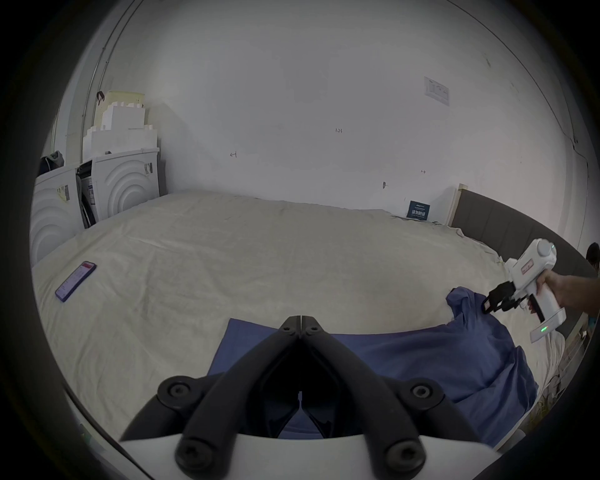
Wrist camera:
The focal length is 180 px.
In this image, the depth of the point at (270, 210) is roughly 802 mm.
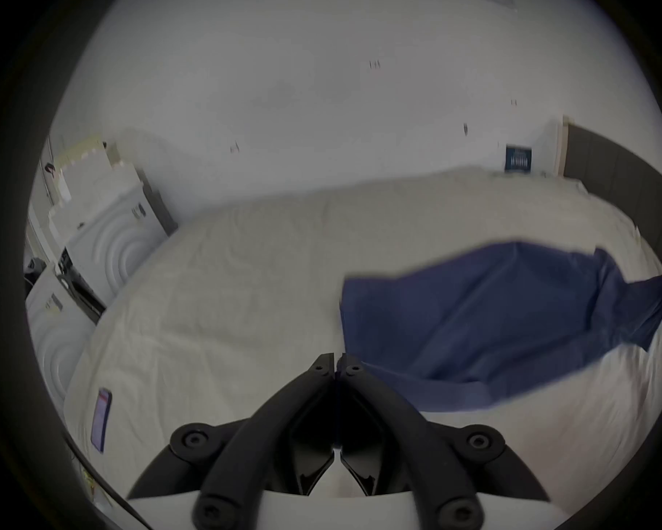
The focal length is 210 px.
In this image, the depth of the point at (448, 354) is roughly 197 mm.
